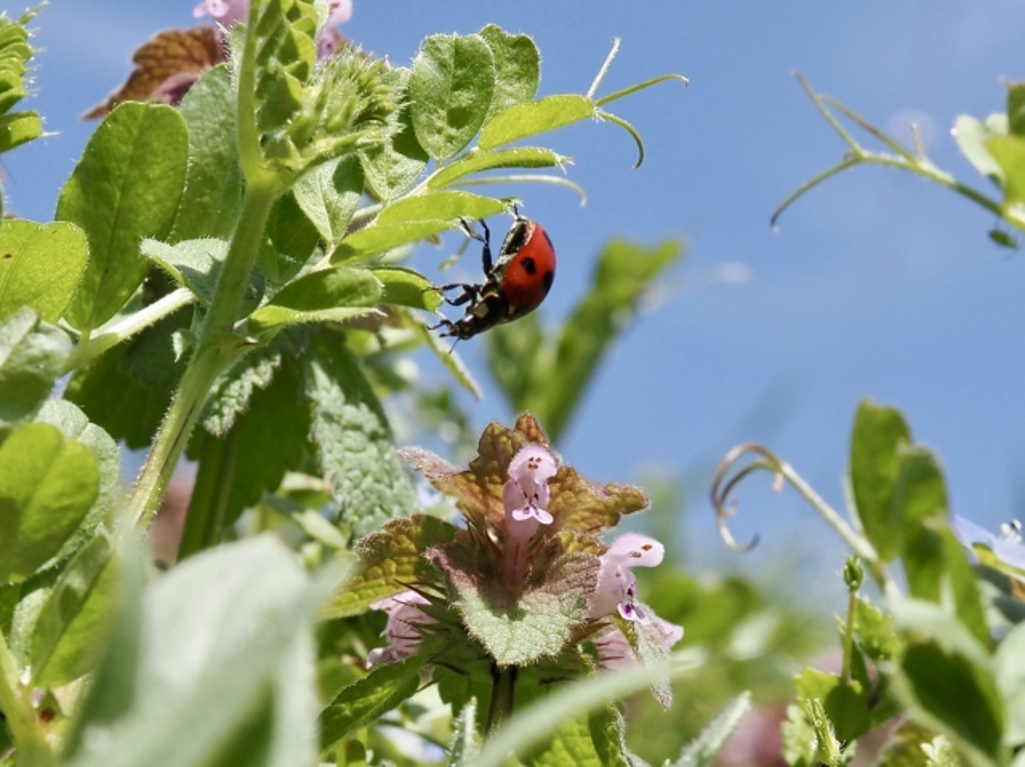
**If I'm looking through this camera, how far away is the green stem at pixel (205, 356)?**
9.9 centimeters.

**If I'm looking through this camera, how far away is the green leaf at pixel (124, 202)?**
10.7 centimeters.

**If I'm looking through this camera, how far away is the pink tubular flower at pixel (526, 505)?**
11.1 centimeters.

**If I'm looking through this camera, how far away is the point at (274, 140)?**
9.4 centimeters.

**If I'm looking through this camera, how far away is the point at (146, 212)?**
10.7 centimeters.

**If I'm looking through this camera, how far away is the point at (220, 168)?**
11.8 centimeters.

